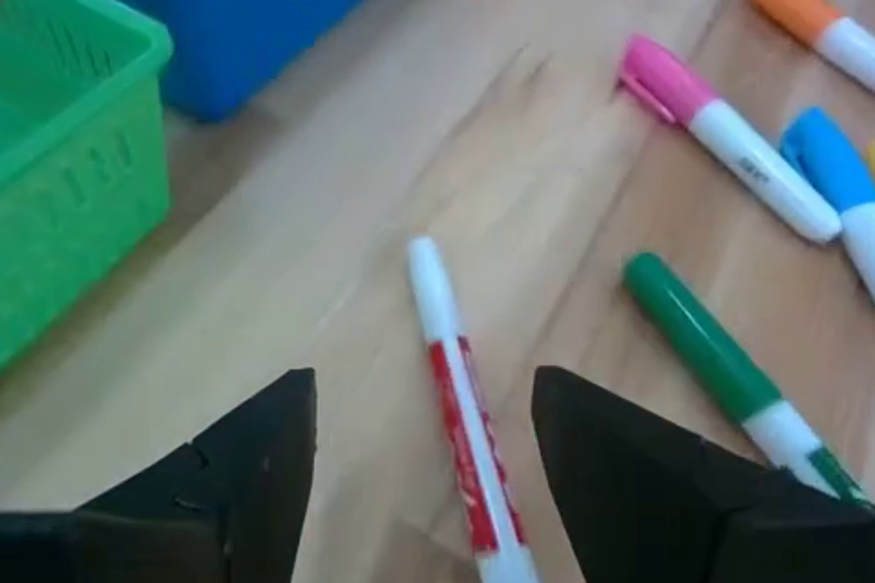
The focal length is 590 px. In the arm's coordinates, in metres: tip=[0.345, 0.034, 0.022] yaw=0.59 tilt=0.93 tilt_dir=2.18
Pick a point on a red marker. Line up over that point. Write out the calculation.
Red marker: at (463, 408)
Where the gripper would land: (425, 453)
Offset right in the image ≈ 0.009 m
Offset up in the image ≈ 0.007 m
Image right, in the arm's axes = (cos(yaw), sin(yaw)) = (cos(0.59), sin(0.59)) = (0.831, 0.556)
Image up, in the arm's axes = (-sin(yaw), cos(yaw)) = (-0.556, 0.831)
Move = offset right × image right + offset up × image up = 0.009 × (0.831, 0.556) + 0.007 × (-0.556, 0.831) = (0.004, 0.011) m
Target = tip + move = (0.345, 0.034) + (0.004, 0.011) = (0.349, 0.045) m
Distance to move = √(0.004² + 0.011²) = 0.012 m
Lined up before the move (within 0.02 m)? 0.012 < 0.02, so yes
